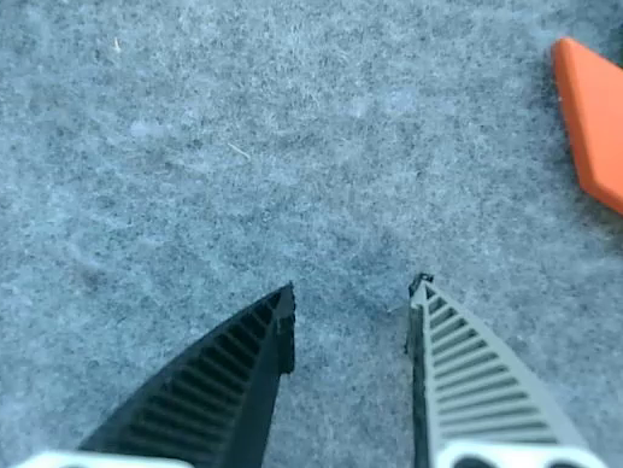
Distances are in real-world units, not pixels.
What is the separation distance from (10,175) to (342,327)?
0.301ft

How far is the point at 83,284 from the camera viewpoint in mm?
136

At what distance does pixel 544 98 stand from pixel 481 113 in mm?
15

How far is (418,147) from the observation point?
5.10 inches

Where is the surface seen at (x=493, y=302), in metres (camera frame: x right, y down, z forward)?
(0.043, 0.016, 0.127)

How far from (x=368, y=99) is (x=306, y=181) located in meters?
0.025

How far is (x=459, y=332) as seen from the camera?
106 mm

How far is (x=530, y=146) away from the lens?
0.127 metres

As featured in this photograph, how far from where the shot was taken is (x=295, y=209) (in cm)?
13.2

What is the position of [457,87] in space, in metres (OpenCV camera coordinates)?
(0.035, -0.035, 0.129)

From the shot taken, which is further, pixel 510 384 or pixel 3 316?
pixel 3 316

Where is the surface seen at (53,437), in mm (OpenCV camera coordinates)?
(-63, 50, 136)

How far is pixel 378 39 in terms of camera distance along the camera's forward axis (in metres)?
0.131

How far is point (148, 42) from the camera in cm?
13.6

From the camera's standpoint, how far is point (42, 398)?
0.447 feet

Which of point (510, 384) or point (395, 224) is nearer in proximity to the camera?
point (510, 384)

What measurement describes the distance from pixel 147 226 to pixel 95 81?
0.039m

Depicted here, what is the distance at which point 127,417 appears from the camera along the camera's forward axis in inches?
3.41

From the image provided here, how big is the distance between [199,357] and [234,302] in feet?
0.105

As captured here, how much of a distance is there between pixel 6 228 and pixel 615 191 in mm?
144
